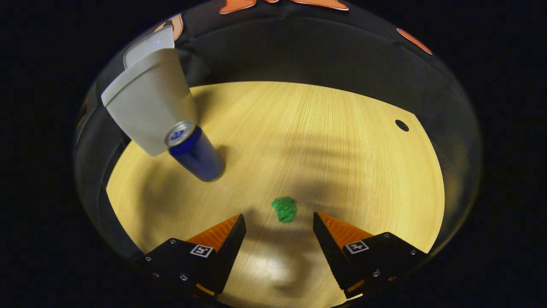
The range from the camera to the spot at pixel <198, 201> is nineteen centimetres.
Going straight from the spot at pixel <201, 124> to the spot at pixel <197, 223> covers twenty-six centimetres.
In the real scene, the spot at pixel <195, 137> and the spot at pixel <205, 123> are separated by nineteen centimetres, point to point.
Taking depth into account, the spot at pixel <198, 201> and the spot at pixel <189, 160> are eight centimetres apart.
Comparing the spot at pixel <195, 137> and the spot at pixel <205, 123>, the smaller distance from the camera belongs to the spot at pixel <195, 137>.
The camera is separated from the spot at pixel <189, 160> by fifteen centimetres.
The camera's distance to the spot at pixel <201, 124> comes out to thirty centimetres.
